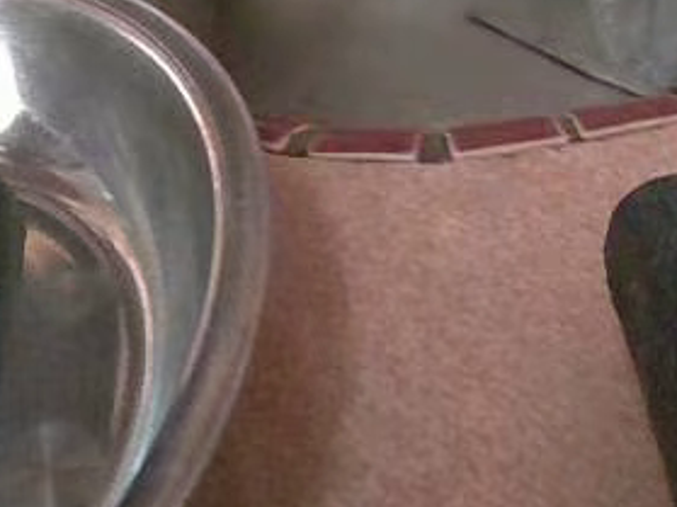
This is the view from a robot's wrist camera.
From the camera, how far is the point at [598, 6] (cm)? The depth is 40.8 centimeters.
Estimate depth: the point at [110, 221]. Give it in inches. That's 5.7 inches.
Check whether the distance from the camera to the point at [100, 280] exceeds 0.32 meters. no
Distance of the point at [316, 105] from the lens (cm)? Around 41.2 centimeters.
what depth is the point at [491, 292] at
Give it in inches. Roughly 5.1 inches.
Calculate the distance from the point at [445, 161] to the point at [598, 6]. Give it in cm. About 29.0 centimeters.
